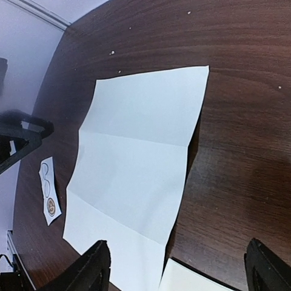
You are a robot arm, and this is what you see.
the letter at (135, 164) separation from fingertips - 13 centimetres
